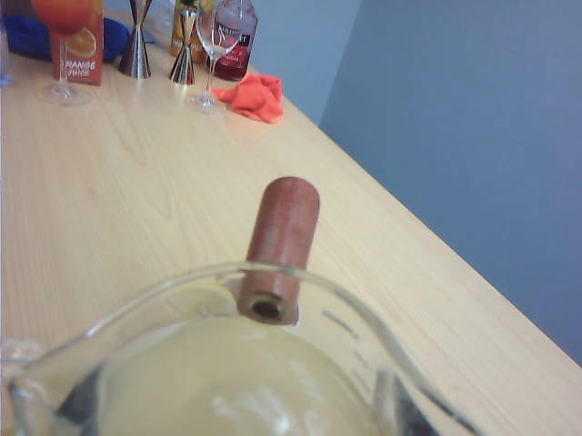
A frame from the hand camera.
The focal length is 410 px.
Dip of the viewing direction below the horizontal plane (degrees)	34
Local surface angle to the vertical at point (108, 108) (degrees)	90
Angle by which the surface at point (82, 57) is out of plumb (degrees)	5
